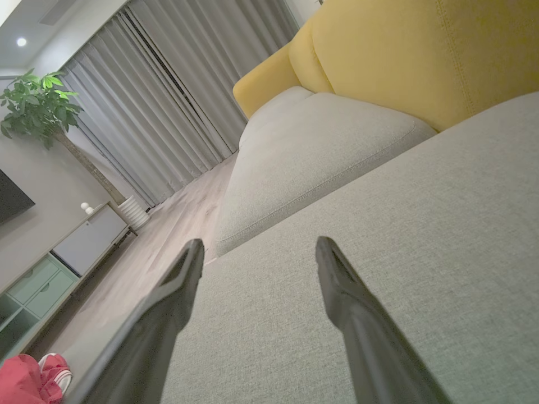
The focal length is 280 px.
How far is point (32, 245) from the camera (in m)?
2.415
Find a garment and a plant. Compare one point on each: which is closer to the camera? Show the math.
Garment: pixel (27, 381), depth ≈ 38.2 cm
Plant: pixel (36, 104), depth ≈ 265.1 cm
Compare the depths: 38.2 < 265.1
Closer: garment
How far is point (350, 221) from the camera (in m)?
0.332
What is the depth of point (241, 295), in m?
0.334
